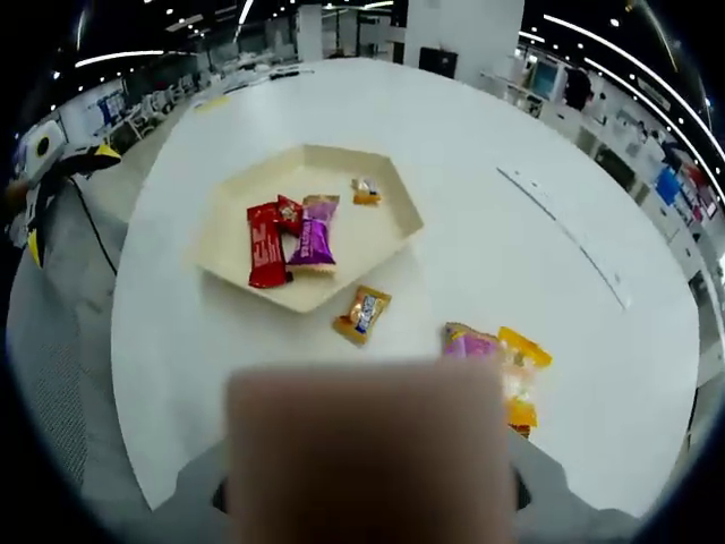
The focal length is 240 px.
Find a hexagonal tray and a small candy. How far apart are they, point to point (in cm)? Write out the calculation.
Hexagonal tray: at (366, 232), depth ≈ 21.2 cm
Small candy: at (354, 325), depth ≈ 16.3 cm
Gap across the image ≈ 7.2 cm
Depth gap = 21.2 − 16.3 = 4.9 cm
Straight-line distance = √(gap across the image² + depth gap²) = √(7.2² + 4.9²) = 8.7 cm
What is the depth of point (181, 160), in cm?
32.9
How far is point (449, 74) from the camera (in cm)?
186.6
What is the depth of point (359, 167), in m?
0.256
